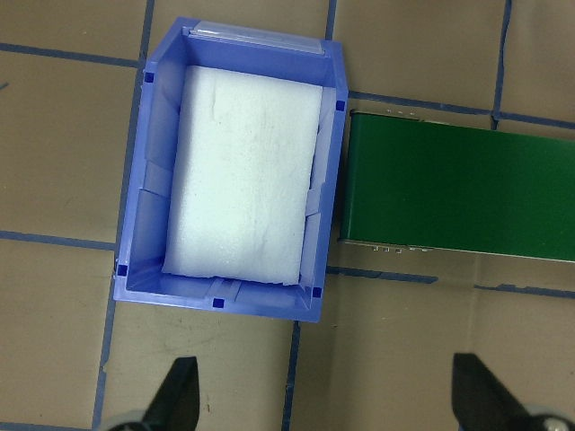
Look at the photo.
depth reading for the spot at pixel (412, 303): 22.2 inches.
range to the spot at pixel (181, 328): 21.1 inches.
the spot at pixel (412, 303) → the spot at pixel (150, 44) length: 19.2 inches.
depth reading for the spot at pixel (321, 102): 20.6 inches.
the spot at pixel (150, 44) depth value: 21.3 inches.
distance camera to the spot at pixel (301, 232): 20.5 inches.
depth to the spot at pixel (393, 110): 22.3 inches.
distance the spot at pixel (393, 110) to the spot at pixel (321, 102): 4.3 inches.
